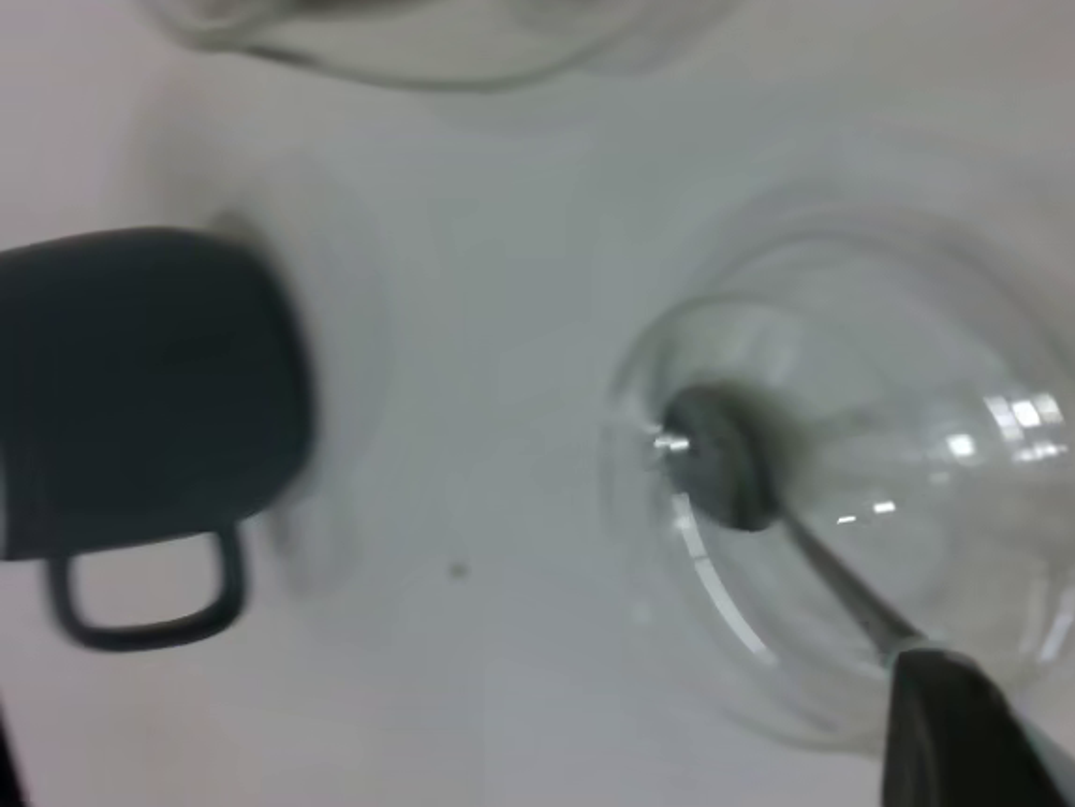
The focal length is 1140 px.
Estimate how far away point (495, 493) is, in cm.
27.7
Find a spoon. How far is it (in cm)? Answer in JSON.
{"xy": [721, 457], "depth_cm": 21.0}
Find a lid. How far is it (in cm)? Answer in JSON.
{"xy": [1012, 337], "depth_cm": 16.6}
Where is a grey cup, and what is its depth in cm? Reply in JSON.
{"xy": [152, 394], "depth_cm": 30.4}
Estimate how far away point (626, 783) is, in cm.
26.2
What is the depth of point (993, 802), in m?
0.092
